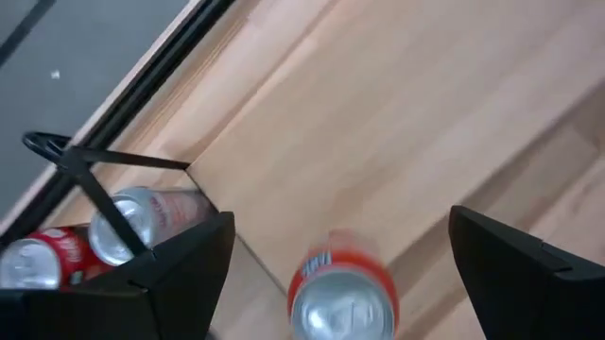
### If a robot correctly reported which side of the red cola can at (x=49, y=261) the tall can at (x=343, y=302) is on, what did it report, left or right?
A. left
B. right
B

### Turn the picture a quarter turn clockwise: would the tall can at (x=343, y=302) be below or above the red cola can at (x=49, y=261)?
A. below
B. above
A

